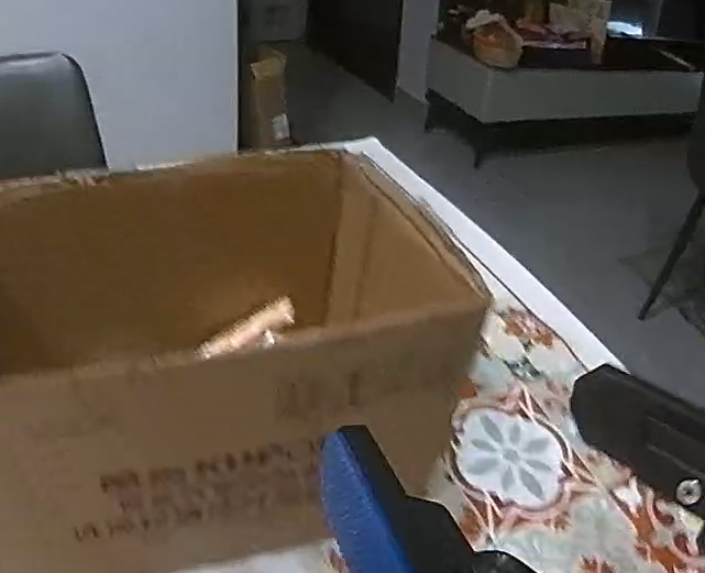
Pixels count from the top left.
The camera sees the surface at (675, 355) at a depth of 1724 millimetres.
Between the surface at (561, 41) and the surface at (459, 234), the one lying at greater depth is the surface at (561, 41).
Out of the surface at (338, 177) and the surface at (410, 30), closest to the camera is the surface at (338, 177).
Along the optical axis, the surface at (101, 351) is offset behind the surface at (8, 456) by 166 millimetres.
